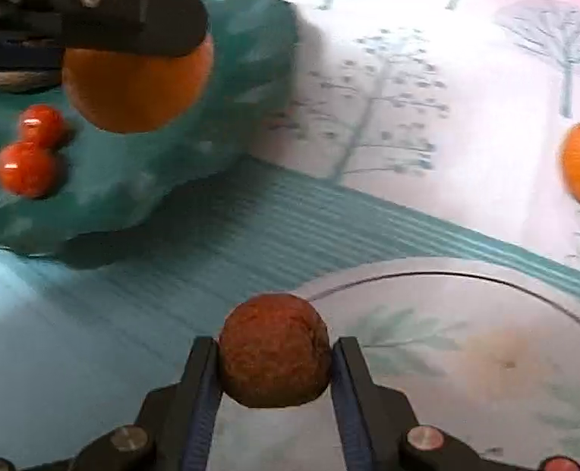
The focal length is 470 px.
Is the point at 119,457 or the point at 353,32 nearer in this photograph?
the point at 119,457

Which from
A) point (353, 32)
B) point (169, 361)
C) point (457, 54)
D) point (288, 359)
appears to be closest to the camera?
point (288, 359)

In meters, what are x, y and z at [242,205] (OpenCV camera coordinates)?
(-0.021, -0.014, 0.209)

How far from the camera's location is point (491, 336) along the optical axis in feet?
0.52

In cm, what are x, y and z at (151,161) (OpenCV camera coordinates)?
(-7.0, -3.8, 22.7)

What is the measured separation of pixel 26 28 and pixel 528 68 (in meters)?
0.25

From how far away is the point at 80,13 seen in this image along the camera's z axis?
8.1 cm

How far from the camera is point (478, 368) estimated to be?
0.15 m

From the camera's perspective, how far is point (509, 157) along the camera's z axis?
19.8cm

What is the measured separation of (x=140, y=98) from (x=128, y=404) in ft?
0.39

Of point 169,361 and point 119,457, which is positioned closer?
point 119,457

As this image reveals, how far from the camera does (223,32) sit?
0.27m

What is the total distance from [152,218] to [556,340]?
7.23 inches

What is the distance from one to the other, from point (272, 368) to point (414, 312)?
8.7 cm

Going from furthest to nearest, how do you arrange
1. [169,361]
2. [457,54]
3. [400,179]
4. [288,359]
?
[457,54] → [400,179] → [169,361] → [288,359]

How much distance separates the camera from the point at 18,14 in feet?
0.23

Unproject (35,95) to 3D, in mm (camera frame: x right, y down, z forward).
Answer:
(-180, -99, 283)

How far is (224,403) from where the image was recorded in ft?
0.54

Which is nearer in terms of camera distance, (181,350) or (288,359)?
(288,359)

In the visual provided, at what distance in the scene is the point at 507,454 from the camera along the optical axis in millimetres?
135

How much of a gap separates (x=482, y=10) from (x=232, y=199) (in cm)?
20.8

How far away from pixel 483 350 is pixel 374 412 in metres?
0.09

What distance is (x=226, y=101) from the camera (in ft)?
0.78
